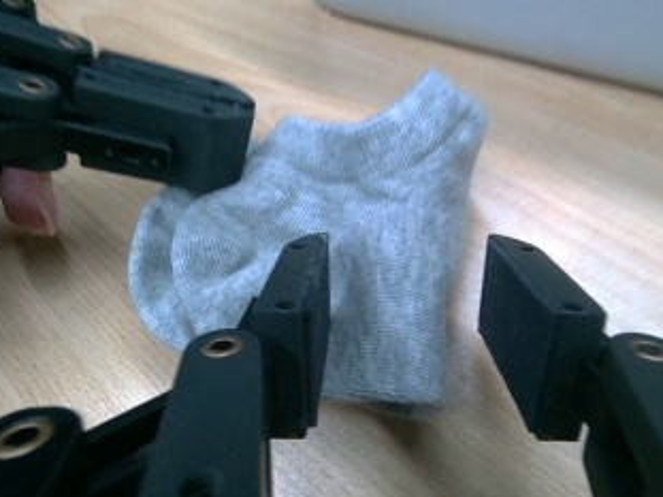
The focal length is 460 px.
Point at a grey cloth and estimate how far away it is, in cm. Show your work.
Location: (363, 182)
Endpoints: (151, 202), (459, 248)
Apparent size = √((459 - 151)² + (248 - 202)²) = 311 px
Physical size ≈ 7.3 cm
Depth = focal length × physical size / apparent size = 460 × 7.3 / 311 = 10.8 cm
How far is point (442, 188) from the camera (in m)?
0.098
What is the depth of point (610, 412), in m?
0.061
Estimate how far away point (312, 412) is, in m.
0.076
